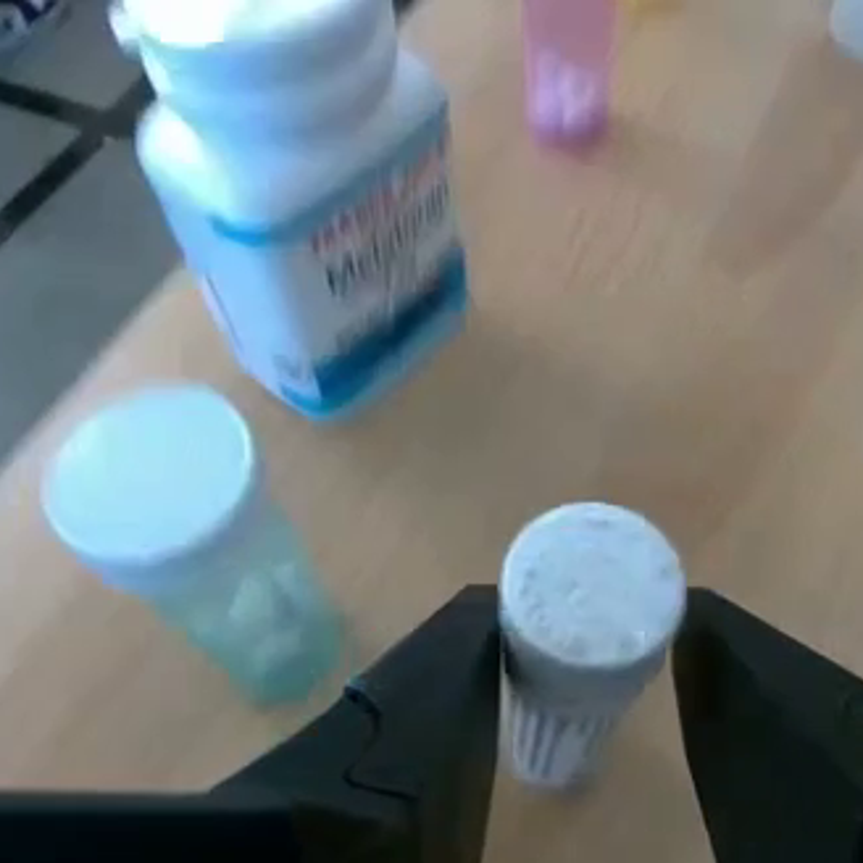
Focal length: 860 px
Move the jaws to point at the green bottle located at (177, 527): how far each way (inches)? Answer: left by 2.1 inches; up by 0.6 inches
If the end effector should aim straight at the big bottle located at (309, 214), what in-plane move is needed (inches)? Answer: left by 1.8 inches; up by 1.9 inches
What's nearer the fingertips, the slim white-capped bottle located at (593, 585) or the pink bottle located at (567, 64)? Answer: the slim white-capped bottle
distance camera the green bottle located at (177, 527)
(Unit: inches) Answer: ~4.1 inches
